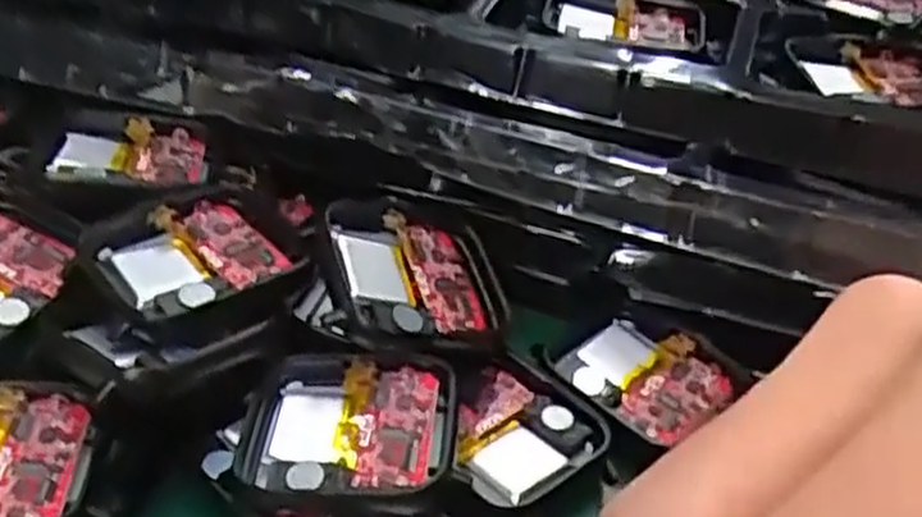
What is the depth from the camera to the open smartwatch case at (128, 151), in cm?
23.9
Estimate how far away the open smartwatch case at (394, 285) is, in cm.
22.0
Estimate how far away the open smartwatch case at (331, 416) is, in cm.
19.9
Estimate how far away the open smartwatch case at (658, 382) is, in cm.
23.1
